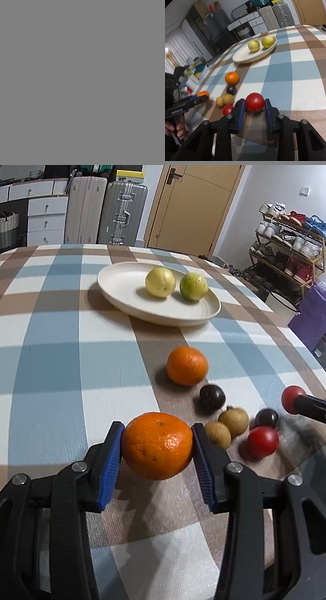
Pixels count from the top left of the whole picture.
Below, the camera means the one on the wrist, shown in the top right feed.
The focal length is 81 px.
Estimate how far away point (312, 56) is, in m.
0.17
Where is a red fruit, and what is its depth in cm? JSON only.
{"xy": [254, 102], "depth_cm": 11.5}
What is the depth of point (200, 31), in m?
1.99
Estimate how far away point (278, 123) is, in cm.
7.0
